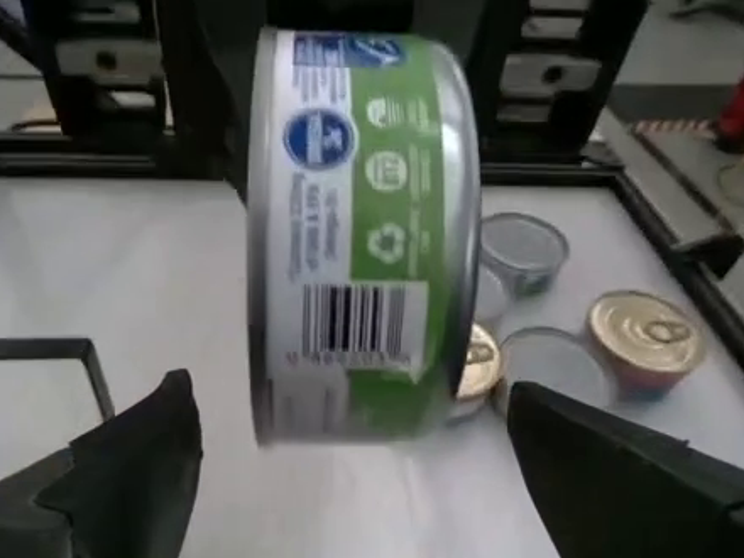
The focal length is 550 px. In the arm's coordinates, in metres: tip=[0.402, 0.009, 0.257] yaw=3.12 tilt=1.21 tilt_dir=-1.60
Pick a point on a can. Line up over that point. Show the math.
Can: pixel (364, 237)
Going straight down, the gripper lands at: (365, 398)
Gap right in the picture ≈ -0.004 m
Gap up in the picture ≈ -0.003 m
Picture right, in the arm's axes = (cos(yaw), sin(yaw)) = (cos(3.12), sin(3.12)) = (-1.000, 0.022)
Picture up, in the arm's axes = (-sin(yaw), cos(yaw)) = (-0.022, -1.000)
Move = gap right · picture right + gap up · picture up = -0.004 · (-1.000, 0.022) + (-0.003) · (-0.022, -1.000) = (0.004, 0.003) m
Goal = tip + move = (0.402, 0.009) + (0.004, 0.003) = (0.406, 0.012) m
Length of the move = √(0.004² + 0.003²) = 0.005 m
Lined up to begin with (within 0.02 m)? 0.005 < 0.02, so yes
